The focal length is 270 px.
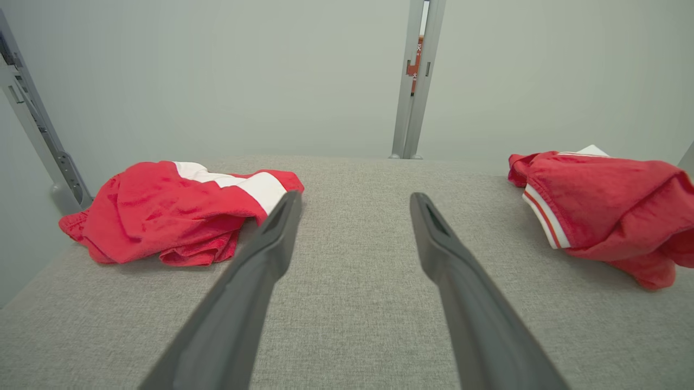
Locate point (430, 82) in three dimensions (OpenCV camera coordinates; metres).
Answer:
(0.222, -0.279, 0.696)

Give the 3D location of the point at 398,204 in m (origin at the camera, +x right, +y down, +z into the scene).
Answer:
(0.067, 0.022, 0.336)

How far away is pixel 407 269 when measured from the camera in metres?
0.25

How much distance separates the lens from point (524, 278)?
243mm

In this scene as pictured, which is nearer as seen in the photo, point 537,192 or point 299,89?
point 537,192

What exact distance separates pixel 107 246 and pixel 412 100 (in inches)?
27.45

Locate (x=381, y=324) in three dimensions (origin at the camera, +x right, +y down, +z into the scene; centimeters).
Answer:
(2.8, 10.8, 20.6)

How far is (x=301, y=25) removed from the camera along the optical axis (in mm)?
623

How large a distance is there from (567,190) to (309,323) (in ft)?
0.84

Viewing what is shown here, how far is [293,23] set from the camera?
2.032ft

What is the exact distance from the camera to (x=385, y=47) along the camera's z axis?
65.3 centimetres

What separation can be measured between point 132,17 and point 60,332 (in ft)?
2.34

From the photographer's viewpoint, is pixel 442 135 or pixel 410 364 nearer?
pixel 410 364

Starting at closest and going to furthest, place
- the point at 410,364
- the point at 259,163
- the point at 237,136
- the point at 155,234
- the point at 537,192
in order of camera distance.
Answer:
the point at 410,364, the point at 155,234, the point at 537,192, the point at 259,163, the point at 237,136

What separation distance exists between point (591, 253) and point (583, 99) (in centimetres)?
73.8

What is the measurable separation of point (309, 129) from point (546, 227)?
616mm

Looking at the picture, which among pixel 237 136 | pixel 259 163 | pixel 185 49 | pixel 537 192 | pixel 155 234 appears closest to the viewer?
pixel 155 234

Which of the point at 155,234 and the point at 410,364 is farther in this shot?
the point at 155,234

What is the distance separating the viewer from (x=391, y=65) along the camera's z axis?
674 millimetres

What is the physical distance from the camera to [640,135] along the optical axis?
0.79 meters

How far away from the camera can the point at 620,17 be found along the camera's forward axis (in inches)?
24.43

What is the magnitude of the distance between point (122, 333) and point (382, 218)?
256 millimetres

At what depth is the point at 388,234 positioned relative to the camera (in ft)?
0.94
